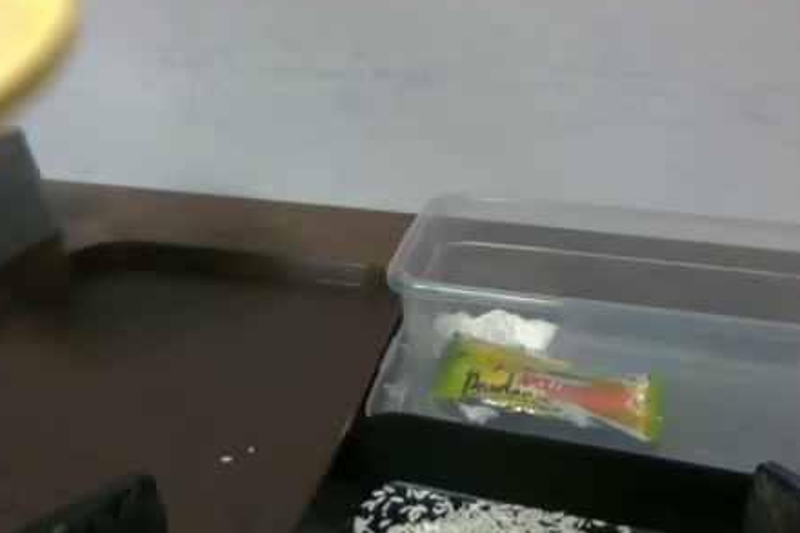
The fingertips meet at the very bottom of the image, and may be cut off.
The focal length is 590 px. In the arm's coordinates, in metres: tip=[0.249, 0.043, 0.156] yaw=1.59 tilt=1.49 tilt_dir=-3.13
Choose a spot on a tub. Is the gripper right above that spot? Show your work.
Tub: pixel (684, 279)
Spot straight below the gripper: below the picture
Gap right in the picture ≈ 0.159 m
Gap up in the picture ≈ 0.282 m
Picture right, in the arm's axes = (cos(yaw), sin(yaw)) = (cos(1.59), sin(1.59)) = (-0.019, 1.000)
Picture up, in the arm's axes = (-sin(yaw), cos(yaw)) = (-1.000, -0.019)
Move = gap right × picture right + gap up × picture up = 0.159 × (-0.019, 1.000) + 0.282 × (-1.000, -0.019) = (-0.285, 0.154) m
New position = tip + move = (0.249, 0.043) + (-0.285, 0.154) = (-0.036, 0.197) m
Distance to move = √((-0.285)² + 0.154²) = 0.324 m
Lined up (within 0.02 m)? 0.324 ≥ 0.02, so no
